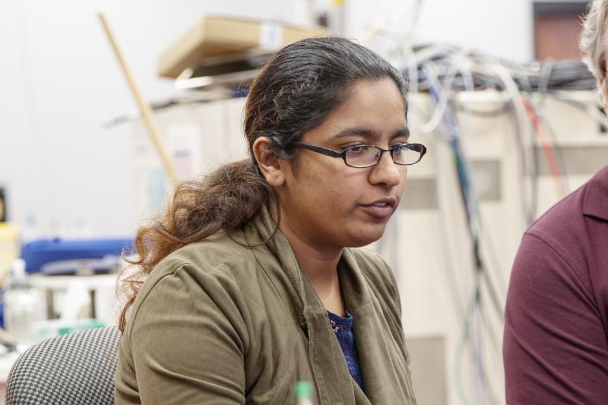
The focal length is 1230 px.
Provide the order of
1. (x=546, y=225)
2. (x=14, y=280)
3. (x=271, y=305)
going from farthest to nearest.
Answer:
(x=14, y=280) → (x=546, y=225) → (x=271, y=305)

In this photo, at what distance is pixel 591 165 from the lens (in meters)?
3.28

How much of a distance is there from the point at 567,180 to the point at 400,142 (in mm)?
1897

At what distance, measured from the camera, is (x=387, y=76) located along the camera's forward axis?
149 cm

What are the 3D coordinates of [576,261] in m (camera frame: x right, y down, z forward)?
(0.36, 0.08, 1.61)

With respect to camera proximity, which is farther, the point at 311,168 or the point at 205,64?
the point at 205,64

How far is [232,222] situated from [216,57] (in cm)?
176

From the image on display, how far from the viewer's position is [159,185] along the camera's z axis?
10.8 feet

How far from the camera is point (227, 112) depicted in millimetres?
2990

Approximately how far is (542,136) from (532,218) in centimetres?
22

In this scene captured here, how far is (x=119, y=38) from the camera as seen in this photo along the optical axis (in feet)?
20.9

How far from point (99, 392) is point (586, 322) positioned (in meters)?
0.62

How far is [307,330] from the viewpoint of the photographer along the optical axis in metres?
1.40

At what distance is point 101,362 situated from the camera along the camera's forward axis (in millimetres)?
1492

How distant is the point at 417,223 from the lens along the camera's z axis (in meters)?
3.16

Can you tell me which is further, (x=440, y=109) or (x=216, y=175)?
(x=440, y=109)

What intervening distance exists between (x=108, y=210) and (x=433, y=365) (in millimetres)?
3446

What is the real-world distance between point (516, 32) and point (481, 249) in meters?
4.19

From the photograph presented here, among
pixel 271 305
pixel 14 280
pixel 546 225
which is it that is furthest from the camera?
pixel 14 280

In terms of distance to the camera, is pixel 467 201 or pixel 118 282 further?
pixel 467 201

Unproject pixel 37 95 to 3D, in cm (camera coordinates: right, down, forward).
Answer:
(-132, -53, 626)

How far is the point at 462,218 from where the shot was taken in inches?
125

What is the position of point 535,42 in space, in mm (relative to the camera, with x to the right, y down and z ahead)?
(1361, -940, 7214)
